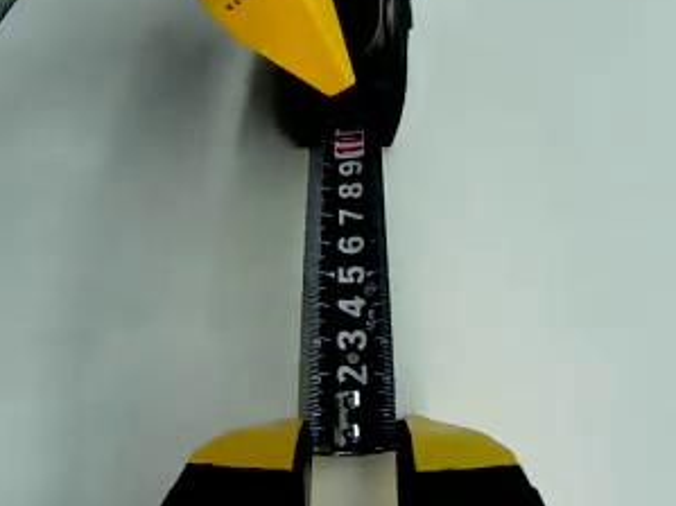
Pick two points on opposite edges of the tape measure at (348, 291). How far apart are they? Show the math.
Actual size ~ 2.4 cm
Endpoints: (304, 291), (387, 291)
Apparent size = 387 - 304 = 83 px
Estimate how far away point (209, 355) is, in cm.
13.9
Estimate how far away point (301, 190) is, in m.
0.170
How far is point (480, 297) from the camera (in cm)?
14.5
